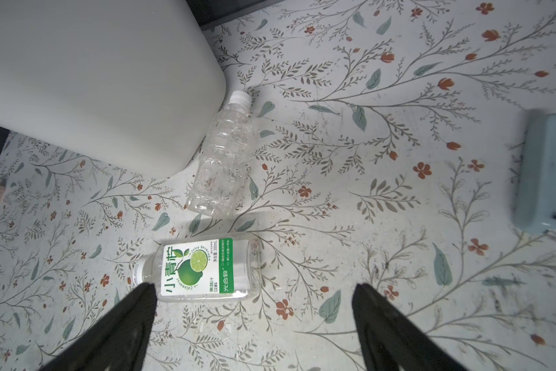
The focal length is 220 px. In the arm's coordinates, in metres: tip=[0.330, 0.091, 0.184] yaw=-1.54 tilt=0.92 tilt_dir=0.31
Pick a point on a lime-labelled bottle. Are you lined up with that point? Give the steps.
Lime-labelled bottle: pixel (204, 269)
Where the gripper would land if it went straight down: (305, 279)
Error right in the picture ≈ -0.105 m
Error up in the picture ≈ 0.011 m
Picture right, in the arm's axes = (cos(yaw), sin(yaw)) = (cos(-1.54), sin(-1.54)) = (0.031, -1.000)
Picture up, in the arm's axes = (-sin(yaw), cos(yaw)) = (1.000, 0.031)
Move = error right × picture right + error up × picture up = -0.105 × (0.031, -1.000) + 0.011 × (1.000, 0.031) = (0.008, 0.105) m
Target = tip + move = (0.330, 0.091) + (0.008, 0.105) = (0.338, 0.196) m
Distance to move = √(0.008² + 0.105²) = 0.105 m
Lined up (within 0.02 m)? 0.105 ≥ 0.02, so no
